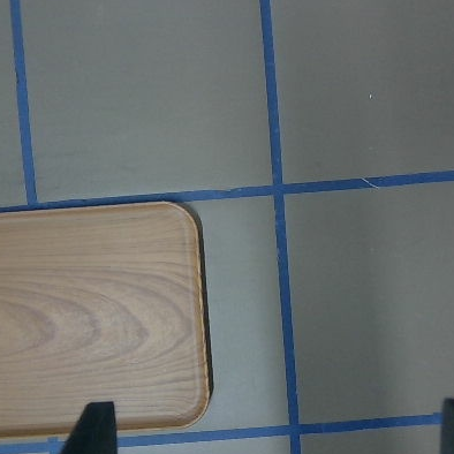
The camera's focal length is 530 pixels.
Quick check: fingertips to the wooden tray at pixel (46, 317), along the approach axis, how far, in inches?
Answer:
14.3
Is the gripper more to the left than the wooden tray at pixel (46, 317) is? Answer yes or no.
Answer:
no
